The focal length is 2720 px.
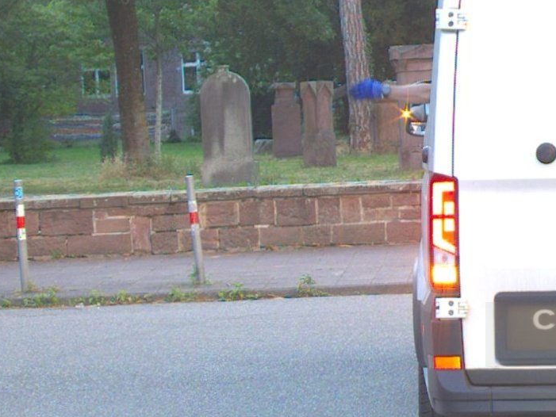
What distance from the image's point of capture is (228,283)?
23.4 metres

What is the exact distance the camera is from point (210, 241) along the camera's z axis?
26354 millimetres

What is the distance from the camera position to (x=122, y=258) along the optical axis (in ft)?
85.0

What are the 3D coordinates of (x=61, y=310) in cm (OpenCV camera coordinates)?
(-175, 82, 2216)

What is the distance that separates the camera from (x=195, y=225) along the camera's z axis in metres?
26.4

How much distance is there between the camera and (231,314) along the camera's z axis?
65.1 ft

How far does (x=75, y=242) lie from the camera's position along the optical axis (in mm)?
26522

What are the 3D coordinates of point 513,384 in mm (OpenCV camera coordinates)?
(844, 626, 9722)

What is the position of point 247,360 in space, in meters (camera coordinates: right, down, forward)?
(-0.19, 0.92, 16.64)

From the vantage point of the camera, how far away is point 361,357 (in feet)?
54.1

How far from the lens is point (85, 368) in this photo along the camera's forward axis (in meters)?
16.4

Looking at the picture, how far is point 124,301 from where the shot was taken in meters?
23.0
